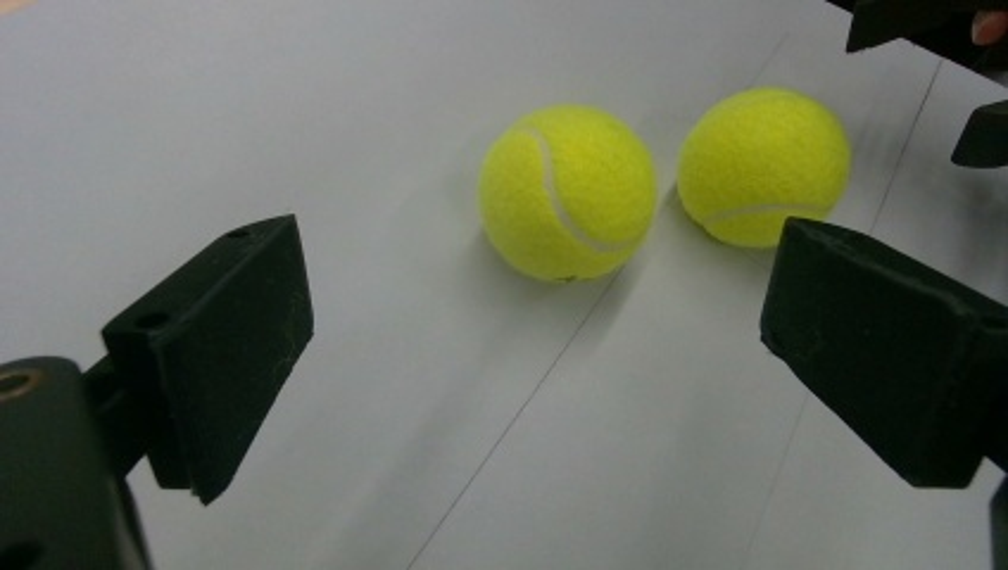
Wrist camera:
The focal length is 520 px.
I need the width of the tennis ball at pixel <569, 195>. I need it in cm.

about 6 cm

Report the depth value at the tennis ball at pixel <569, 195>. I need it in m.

about 0.17 m

